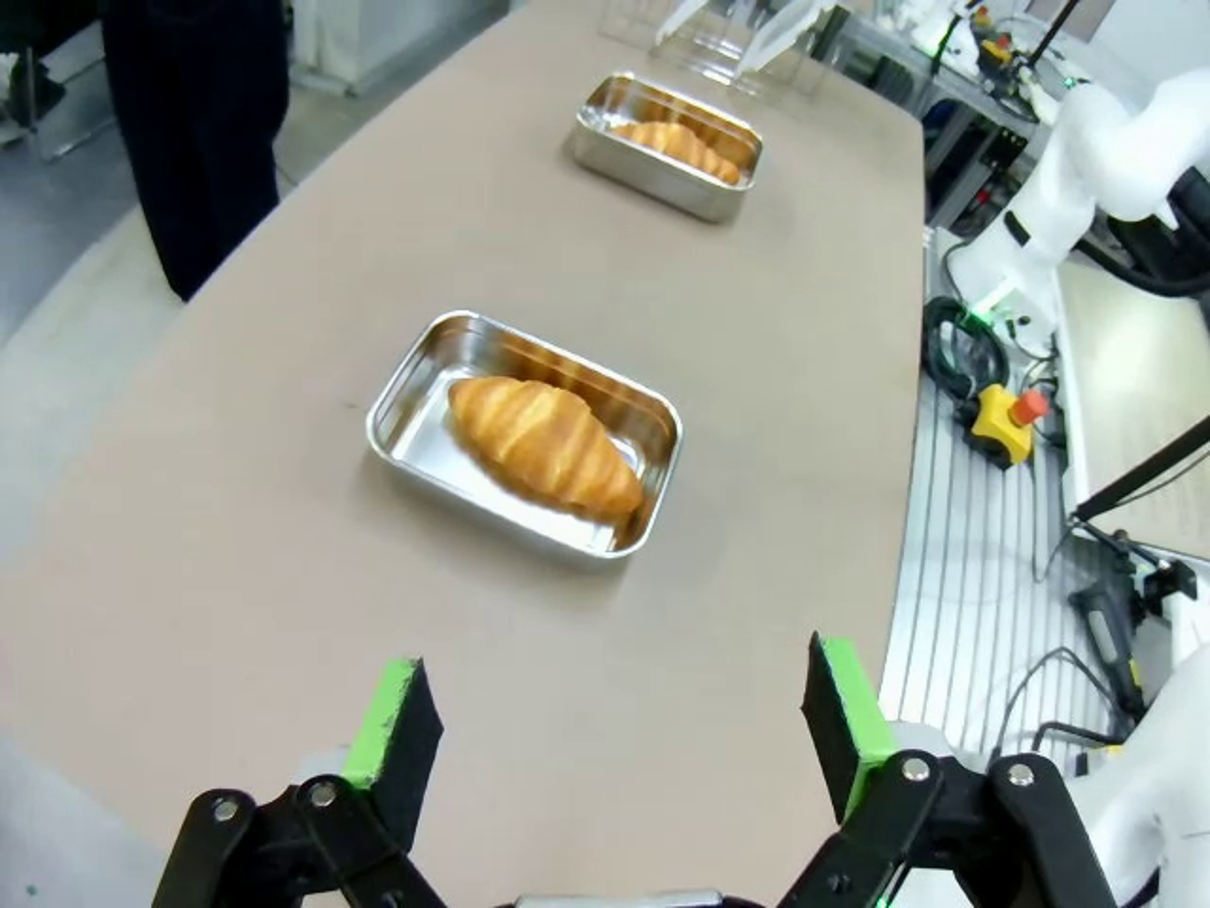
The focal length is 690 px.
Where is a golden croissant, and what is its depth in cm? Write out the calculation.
Position in the image: (532, 430)
Edge pixels: (453, 410), (635, 474)
Size in pixels = √((635 - 453)² + (474 - 410)²) = 193 px
Physical size ≈ 13.0 cm
Depth = focal length × physical size / size in pixels = 690 × 13.0 / 193 = 46.5 cm
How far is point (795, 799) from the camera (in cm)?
40.7
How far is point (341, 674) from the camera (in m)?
0.375
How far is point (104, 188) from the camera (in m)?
1.544
